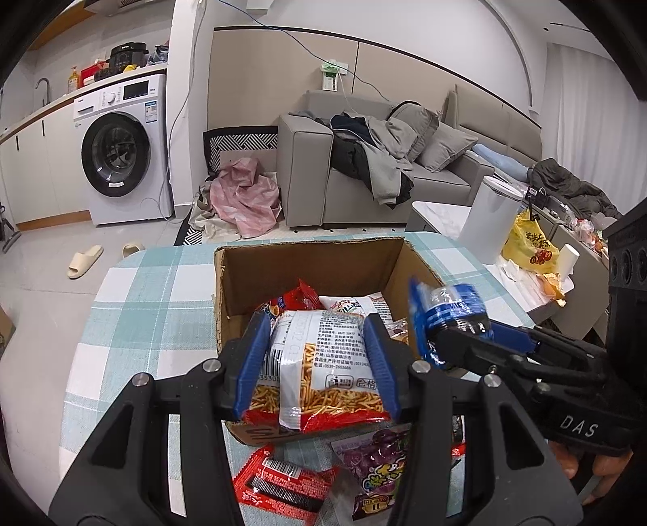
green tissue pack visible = No.
open brown cardboard box (x, y) = (307, 263)
closest between the white front-load washing machine and the point at (256, 105) = The white front-load washing machine.
the point at (389, 74) z distance from camera = 1.94 m.
